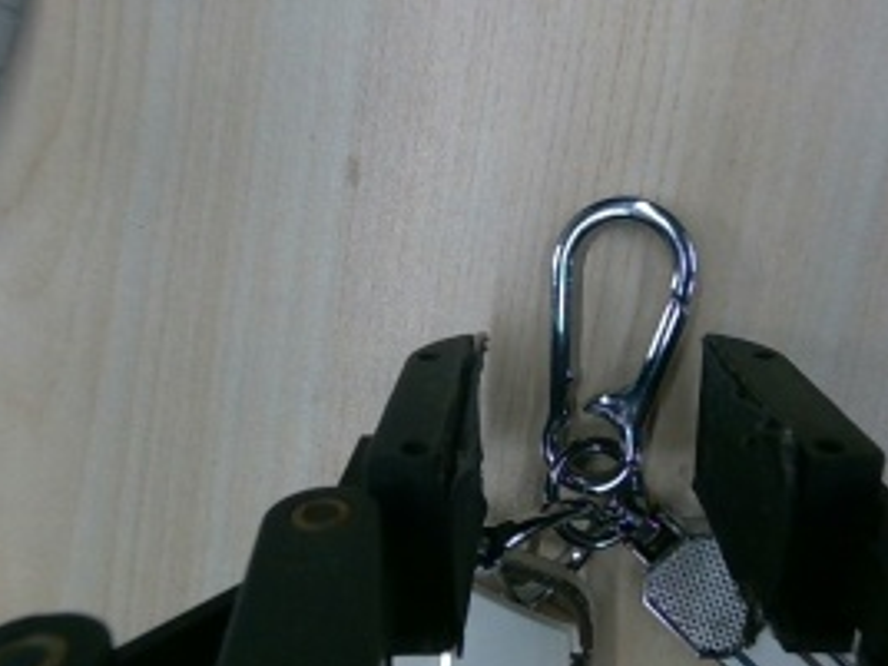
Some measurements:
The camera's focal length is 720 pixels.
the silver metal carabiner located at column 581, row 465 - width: 2 centimeters.
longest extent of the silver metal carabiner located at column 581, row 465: 4 centimeters.
